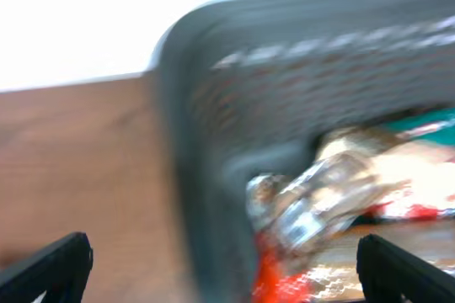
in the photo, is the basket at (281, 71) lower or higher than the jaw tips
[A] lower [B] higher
B
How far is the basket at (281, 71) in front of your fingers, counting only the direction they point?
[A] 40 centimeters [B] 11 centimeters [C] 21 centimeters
C
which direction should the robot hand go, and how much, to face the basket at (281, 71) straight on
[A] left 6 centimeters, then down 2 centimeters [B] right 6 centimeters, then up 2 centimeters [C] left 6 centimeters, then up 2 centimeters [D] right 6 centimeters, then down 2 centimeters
B
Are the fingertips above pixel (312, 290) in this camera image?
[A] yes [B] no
A
